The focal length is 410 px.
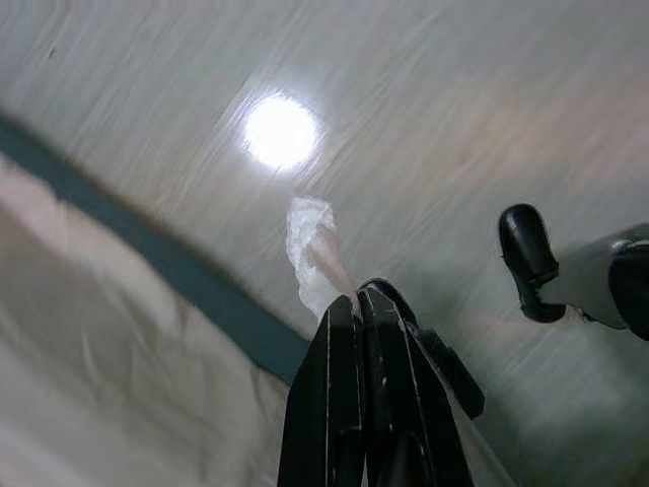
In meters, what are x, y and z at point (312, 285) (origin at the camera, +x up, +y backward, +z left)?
(-0.012, -0.119, 0.004)

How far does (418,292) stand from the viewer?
694 millimetres

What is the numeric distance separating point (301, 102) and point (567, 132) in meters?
0.43

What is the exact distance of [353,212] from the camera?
0.71 meters

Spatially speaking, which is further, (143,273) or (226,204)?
(226,204)

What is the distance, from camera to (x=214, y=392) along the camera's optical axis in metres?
0.34

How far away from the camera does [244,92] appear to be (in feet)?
2.29

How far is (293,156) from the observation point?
2.309 ft

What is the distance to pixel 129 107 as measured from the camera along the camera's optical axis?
71.9 centimetres

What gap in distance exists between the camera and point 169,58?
0.70 meters

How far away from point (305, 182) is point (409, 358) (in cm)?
62.5

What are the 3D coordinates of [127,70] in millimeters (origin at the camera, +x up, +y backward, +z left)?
(299, -717, 349)

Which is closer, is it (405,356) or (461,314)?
(405,356)

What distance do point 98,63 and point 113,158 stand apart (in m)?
0.17

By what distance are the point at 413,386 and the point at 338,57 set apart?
679 mm

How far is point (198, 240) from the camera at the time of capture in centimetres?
73.1

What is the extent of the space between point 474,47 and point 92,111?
0.66 meters

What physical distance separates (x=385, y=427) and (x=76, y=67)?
874 mm

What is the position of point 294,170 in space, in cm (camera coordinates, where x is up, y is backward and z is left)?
(12.0, -69.9, 5.6)

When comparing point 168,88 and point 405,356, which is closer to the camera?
point 405,356

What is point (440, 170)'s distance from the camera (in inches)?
27.02

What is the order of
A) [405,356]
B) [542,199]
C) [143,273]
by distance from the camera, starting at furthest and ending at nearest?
[542,199] → [143,273] → [405,356]

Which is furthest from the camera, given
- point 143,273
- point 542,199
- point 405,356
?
point 542,199
